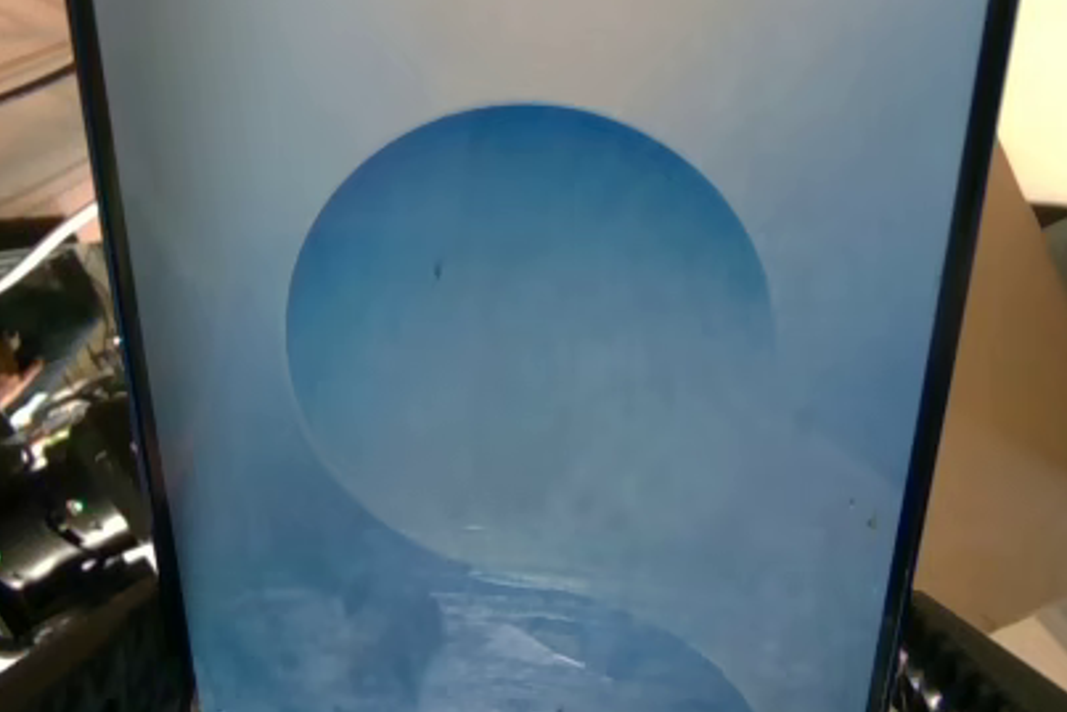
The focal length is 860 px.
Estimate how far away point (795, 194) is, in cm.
7.2
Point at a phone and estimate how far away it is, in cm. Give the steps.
Pixel: (541, 107)
Endpoints: (123, 328), (957, 328)
Apparent span = 957 - 123 = 834 px
Real span ~ 7.4 cm
Depth = focal length * real span / apparent span = 860 * 7.4 / 834 = 7.6 cm
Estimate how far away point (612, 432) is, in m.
0.079
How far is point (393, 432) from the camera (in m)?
0.079
